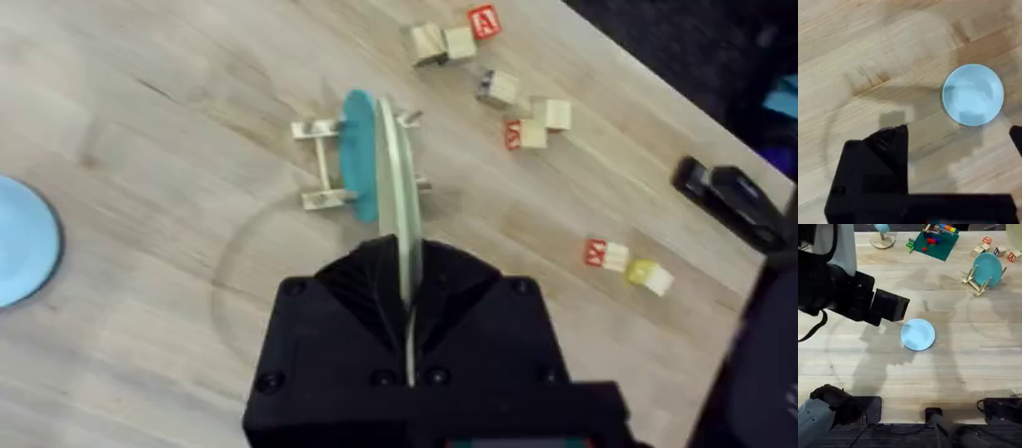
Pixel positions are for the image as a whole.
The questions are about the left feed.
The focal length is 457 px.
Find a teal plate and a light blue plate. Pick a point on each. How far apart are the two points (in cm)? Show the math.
Teal plate: at (359, 157), depth ≈ 40.1 cm
Light blue plate: at (19, 244), depth ≈ 38.1 cm
Gap across the image ≈ 29.3 cm
Depth gap = 40.1 - 38.1 = 2.0 cm
Total distance = √(gap across the image² + depth gap²) = √(29.3² + 2.0²) = 29.4 cm
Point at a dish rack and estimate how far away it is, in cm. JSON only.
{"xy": [324, 162], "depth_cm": 44.3}
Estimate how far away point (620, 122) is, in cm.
55.1
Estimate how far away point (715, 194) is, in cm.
57.5
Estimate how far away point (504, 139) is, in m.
0.508
